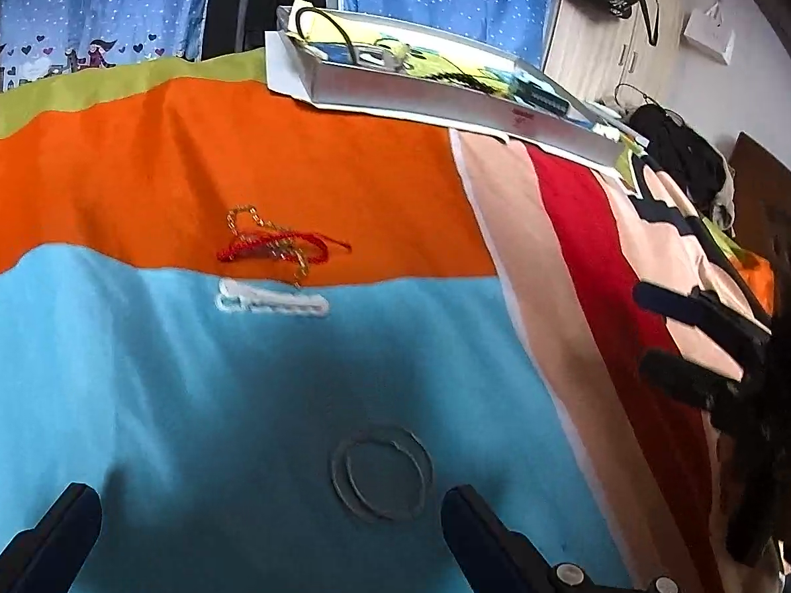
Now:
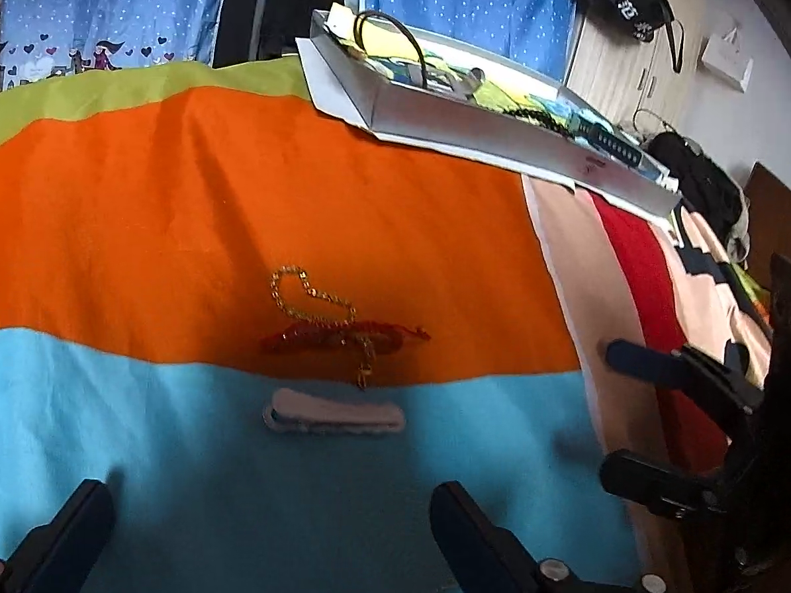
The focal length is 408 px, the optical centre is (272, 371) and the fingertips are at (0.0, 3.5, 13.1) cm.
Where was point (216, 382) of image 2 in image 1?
[182, 278]
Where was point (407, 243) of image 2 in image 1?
[340, 185]
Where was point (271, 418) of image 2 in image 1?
[220, 301]
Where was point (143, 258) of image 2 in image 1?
[133, 204]
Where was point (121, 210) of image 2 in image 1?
[116, 174]
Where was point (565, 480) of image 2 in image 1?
[481, 362]
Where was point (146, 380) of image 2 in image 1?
[133, 278]
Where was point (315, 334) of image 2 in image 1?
[259, 249]
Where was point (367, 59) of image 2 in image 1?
[306, 45]
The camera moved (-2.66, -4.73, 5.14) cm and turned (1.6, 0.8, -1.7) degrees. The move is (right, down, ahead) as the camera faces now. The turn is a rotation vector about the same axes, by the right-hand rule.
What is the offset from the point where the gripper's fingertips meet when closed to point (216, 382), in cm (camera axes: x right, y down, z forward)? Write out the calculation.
Same point in image 1: (182, 278)
Lens distortion: small
With the camera's turn undone = (182, 278) rotated by (-1.6, -0.8, 1.7) degrees = (179, 287)
Shift in y = 287 − 382 = -95 px
Pixels from centre = 287 − 371 = -84 px
Depth = (focal length × move down − pixels from centre × move ahead) ÷ shift = (408 × (-4.73) − (-84) × 5.14) ÷ (-95) = (-1929.84 − (-431.76)) ÷ (-95) = -1498.08 ÷ (-95) = 15.8 cm
Right of the camera = (x − centre x) × depth ÷ focal length = (216 − 272) × 15.8 ÷ 408 = -2.2 cm
Down from the camera = (y − centre y) × depth ÷ focal length = (382 − 371) × 15.8 ÷ 408 = 0.4 cm
Offset = (right, down, depth) − fingertips = (-2.2, 0.4, 15.8) − (0.0, 3.5, 13.1) = (-2.2, -3.1, 2.7) cm
Between the fingers? no
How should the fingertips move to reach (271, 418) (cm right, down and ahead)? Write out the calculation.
Same point in image 1: (220, 301)
Lens distortion: small
With the camera's turn undone = (220, 301) rotated by (-1.6, -0.8, 1.7) degrees = (216, 311)
Shift in y = 311 − 418 = -107 px
Pixels from centre = 311 − 371 = -60 px
Depth = (focal length × move down − pixels from centre × move ahead) ÷ shift = (408 × (-4.73) − (-60) × 5.14) ÷ (-107) = (-1929.84 − (-308.4)) ÷ (-107) = -1621.44 ÷ (-107) = 15.2 cm
Right of the camera = (x − centre x) × depth ÷ focal length = (271 − 272) × 15.2 ÷ 408 = 0.0 cm
Down from the camera = (y − centre y) × depth ÷ focal length = (418 − 371) × 15.2 ÷ 408 = 1.8 cm
Offset = (right, down, depth) − fingertips = (0.0, 1.8, 15.2) − (0.0, 3.5, 13.1) = (0.0, -1.7, 2.1) cm
Between the fingers? no
